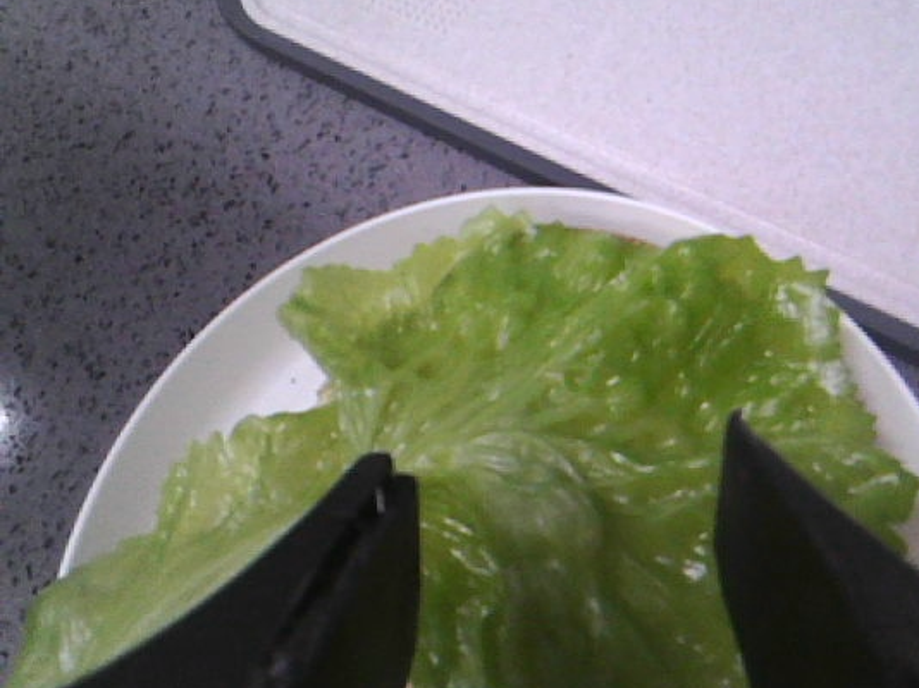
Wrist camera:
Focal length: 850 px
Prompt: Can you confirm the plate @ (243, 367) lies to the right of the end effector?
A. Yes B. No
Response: B. No

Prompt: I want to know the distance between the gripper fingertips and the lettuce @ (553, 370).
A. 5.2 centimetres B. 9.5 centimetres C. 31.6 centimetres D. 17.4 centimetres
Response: A. 5.2 centimetres

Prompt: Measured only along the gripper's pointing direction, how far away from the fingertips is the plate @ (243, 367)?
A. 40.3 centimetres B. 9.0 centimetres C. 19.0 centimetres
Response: B. 9.0 centimetres

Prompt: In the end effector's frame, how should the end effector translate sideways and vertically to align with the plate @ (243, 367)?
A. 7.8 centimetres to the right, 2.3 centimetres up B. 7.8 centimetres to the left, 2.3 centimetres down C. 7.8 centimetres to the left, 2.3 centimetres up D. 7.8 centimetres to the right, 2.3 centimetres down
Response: B. 7.8 centimetres to the left, 2.3 centimetres down

